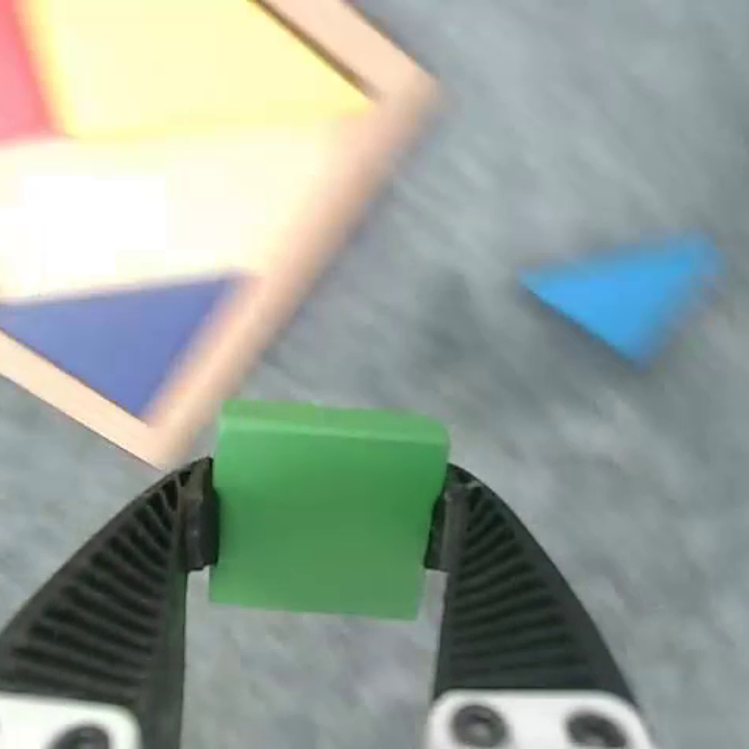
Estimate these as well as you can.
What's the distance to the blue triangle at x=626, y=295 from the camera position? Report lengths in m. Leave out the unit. 0.184
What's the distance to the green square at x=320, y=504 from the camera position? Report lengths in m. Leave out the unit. 0.124
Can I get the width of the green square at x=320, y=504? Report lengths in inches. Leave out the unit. 1.5
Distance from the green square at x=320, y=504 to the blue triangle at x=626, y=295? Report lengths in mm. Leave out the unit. 109
